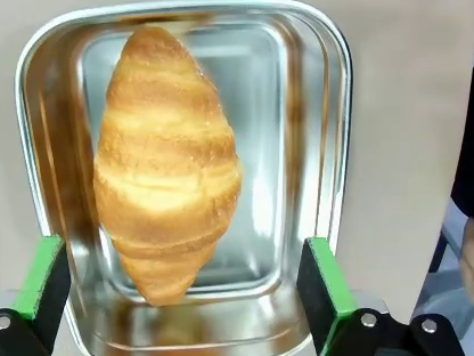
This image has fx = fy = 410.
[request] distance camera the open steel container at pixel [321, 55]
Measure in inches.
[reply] About 6.3 inches.
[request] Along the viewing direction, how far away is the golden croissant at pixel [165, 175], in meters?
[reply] About 0.165 meters.
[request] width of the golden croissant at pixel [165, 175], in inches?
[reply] 2.6 inches or so.
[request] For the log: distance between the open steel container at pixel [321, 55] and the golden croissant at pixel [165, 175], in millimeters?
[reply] That's roughly 80 millimeters.
